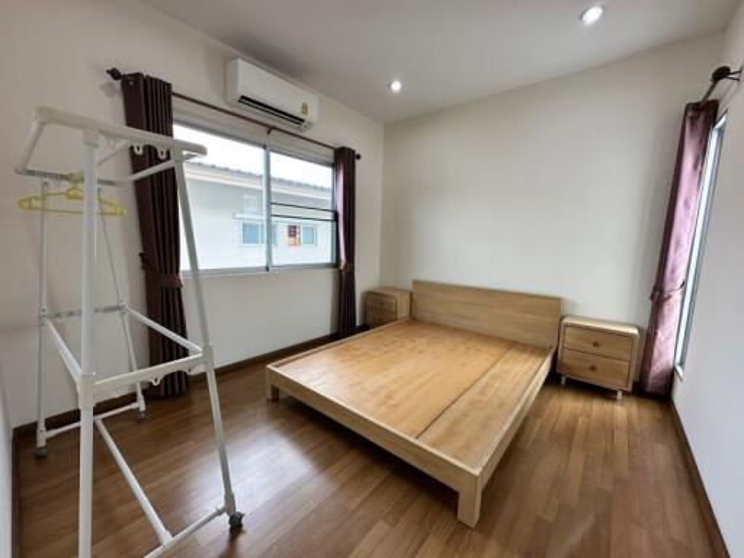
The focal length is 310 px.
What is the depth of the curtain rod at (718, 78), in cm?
181.9
